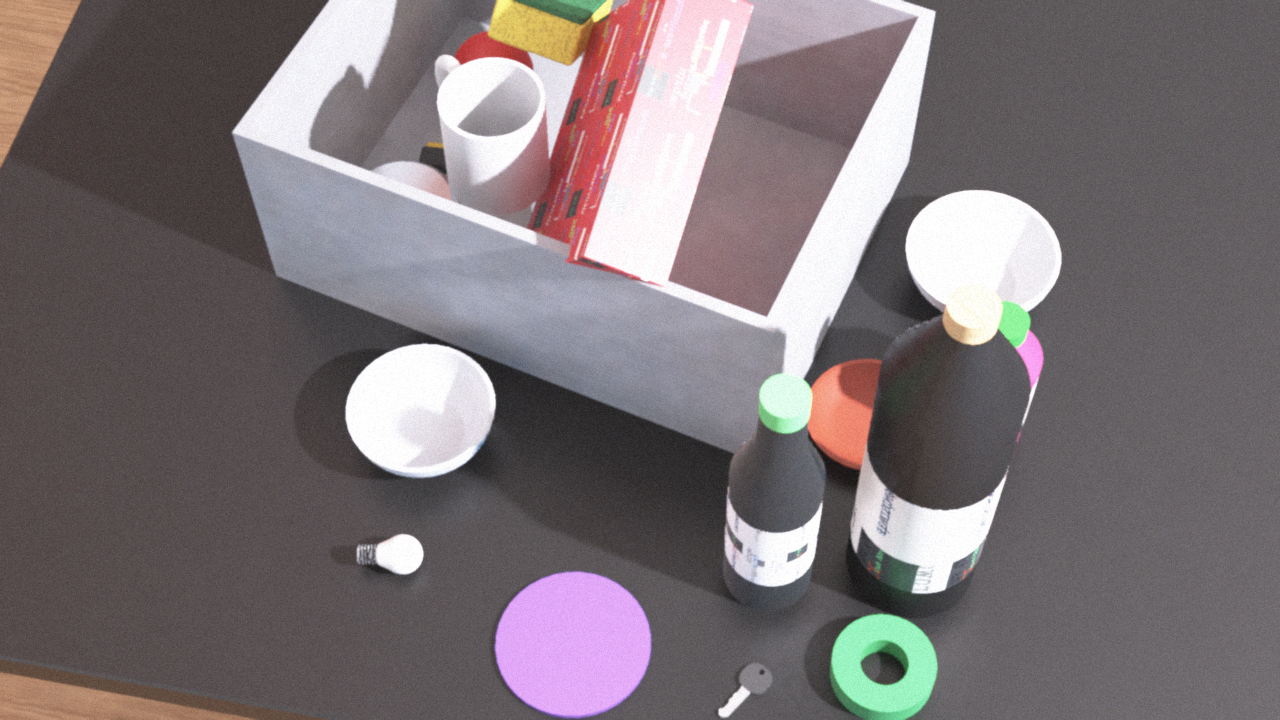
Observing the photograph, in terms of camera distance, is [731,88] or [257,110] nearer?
[257,110]

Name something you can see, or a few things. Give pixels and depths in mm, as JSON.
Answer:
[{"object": "box", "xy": [639, 133], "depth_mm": 1179}, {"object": "bulb", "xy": [393, 554], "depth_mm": 1244}]

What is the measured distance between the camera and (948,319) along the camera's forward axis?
1.004 metres

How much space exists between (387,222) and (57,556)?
326mm

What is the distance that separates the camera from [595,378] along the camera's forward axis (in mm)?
1311

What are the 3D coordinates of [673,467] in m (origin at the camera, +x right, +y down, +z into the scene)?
(0.024, 0.076, 1.306)

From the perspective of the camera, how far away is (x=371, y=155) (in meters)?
1.457

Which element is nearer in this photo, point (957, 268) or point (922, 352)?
point (922, 352)

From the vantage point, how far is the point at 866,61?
136.7 cm

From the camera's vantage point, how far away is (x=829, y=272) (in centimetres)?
128.1

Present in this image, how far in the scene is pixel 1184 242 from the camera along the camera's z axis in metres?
1.406

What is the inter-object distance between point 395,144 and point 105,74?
25.7 centimetres

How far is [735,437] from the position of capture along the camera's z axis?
1.292m

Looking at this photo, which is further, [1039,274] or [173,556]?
[1039,274]

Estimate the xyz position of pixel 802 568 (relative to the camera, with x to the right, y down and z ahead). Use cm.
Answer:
(10.7, 13.7, 120.7)

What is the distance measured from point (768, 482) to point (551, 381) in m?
0.277

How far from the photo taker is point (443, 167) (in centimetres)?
143.7

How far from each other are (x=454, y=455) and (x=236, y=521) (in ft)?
0.520
